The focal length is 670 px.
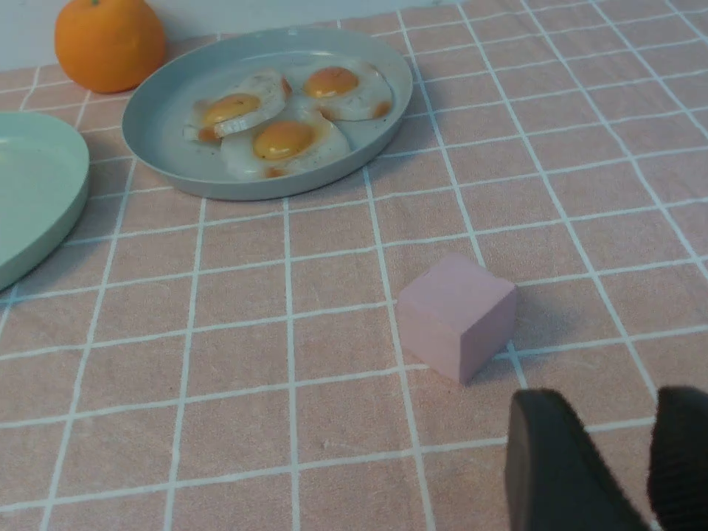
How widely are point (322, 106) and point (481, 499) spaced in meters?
0.28

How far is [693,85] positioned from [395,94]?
0.18 meters

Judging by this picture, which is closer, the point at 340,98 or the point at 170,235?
the point at 170,235

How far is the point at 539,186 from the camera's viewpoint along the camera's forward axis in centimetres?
36.7

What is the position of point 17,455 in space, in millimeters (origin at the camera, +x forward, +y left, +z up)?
(275, 140, -79)

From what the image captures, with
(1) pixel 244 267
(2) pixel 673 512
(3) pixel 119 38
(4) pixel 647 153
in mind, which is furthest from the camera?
(3) pixel 119 38

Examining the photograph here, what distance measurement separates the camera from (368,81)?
0.46 meters

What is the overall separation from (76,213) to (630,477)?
307 millimetres

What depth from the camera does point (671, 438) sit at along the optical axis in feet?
0.34

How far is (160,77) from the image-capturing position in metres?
0.46

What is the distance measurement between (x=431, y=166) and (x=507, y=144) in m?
0.05

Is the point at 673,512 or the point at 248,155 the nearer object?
the point at 673,512

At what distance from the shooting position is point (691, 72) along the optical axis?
1.422 ft

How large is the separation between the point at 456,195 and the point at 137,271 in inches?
6.93

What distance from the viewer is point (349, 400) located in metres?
0.28

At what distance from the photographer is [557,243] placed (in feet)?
1.09

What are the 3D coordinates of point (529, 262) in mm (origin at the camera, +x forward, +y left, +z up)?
(326, -85, 1)

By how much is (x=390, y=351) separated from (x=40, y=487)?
0.15 metres

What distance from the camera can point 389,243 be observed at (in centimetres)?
34.6

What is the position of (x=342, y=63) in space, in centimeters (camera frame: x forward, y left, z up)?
(48.2, 0.8, 14.5)

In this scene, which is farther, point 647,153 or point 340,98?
point 340,98

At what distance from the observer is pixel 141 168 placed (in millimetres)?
421

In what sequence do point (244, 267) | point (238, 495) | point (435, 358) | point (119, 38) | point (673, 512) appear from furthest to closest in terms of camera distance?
point (119, 38) → point (244, 267) → point (435, 358) → point (238, 495) → point (673, 512)
